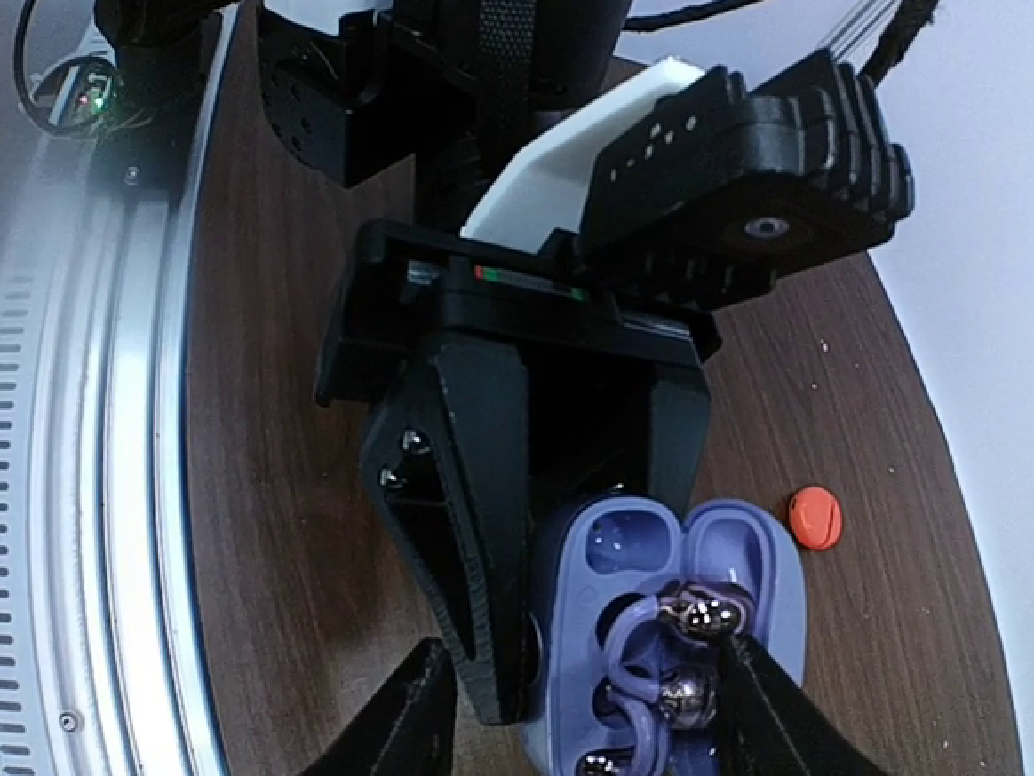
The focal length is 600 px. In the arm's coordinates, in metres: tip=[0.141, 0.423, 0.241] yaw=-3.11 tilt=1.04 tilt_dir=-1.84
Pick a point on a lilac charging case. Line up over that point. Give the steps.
Lilac charging case: pixel (613, 549)
Where the gripper would land: (576, 669)
Gap right in the picture ≈ 0.008 m
Gap up in the picture ≈ 0.023 m
Picture right, in the arm's axes = (cos(yaw), sin(yaw)) = (cos(-3.11), sin(-3.11)) = (-1.000, -0.032)
Picture up, in the arm's axes = (-sin(yaw), cos(yaw)) = (0.032, -1.000)
Move = gap right · picture right + gap up · picture up = 0.008 · (-1.000, -0.032) + 0.023 · (0.032, -1.000) = (-0.007, -0.023) m
New position = tip + move = (0.141, 0.423) + (-0.007, -0.023) = (0.134, 0.400) m
Length of the move = √((-0.007)² + (-0.023)²) = 0.024 m
Already lined up (within 0.02 m)? 0.024 ≥ 0.02, so no
